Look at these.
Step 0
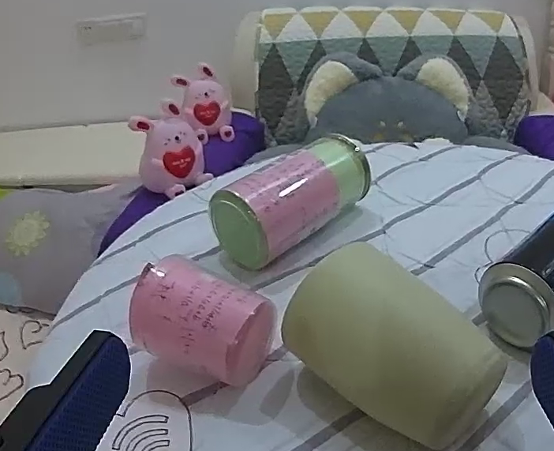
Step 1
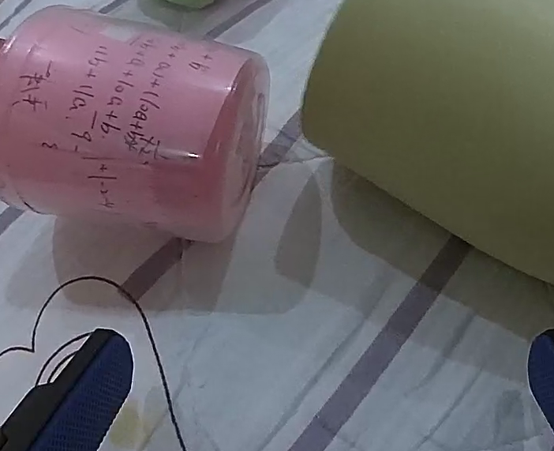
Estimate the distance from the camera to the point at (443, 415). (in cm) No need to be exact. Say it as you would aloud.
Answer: twelve centimetres
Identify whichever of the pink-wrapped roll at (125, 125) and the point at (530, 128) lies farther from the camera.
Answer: the pink-wrapped roll at (125, 125)
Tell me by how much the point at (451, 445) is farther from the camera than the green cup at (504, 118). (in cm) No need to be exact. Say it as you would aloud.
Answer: two centimetres
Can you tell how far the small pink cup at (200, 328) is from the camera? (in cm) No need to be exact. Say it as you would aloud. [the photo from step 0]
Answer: twenty-six centimetres
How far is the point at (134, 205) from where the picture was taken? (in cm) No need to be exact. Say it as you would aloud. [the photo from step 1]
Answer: twelve centimetres
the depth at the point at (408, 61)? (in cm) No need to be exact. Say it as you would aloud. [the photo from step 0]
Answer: one hundred five centimetres
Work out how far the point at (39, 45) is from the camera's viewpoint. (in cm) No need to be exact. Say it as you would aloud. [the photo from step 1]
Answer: eleven centimetres
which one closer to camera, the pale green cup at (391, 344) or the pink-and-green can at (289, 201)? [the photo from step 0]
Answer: the pale green cup
